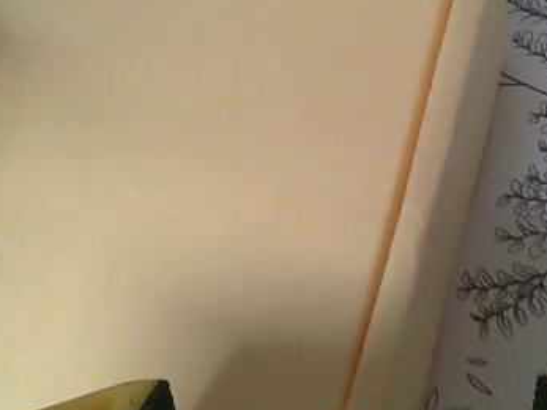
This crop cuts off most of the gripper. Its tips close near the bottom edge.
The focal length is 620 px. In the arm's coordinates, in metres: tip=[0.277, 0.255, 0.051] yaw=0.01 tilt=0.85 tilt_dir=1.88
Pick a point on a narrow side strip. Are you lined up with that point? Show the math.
Narrow side strip: pixel (446, 156)
Going straight down, the gripper lands at: (356, 406)
Error right in the picture ≈ 0.016 m
Error up in the picture ≈ 0.037 m
Picture right, in the arm's axes = (cos(yaw), sin(yaw)) = (cos(0.01), sin(0.01)) = (1.000, 0.010)
Picture up, in the arm's axes = (-sin(yaw), cos(yaw)) = (-0.010, 1.000)
Move = error right · picture right + error up · picture up = 0.016 · (1.000, 0.010) + 0.037 · (-0.010, 1.000) = (0.016, 0.037) m
Goal = tip + move = (0.277, 0.255) + (0.016, 0.037) = (0.293, 0.292) m
Length of the move = √(0.016² + 0.037²) = 0.040 m
Lined up (within 0.02 m)? 0.040 ≥ 0.02, so no
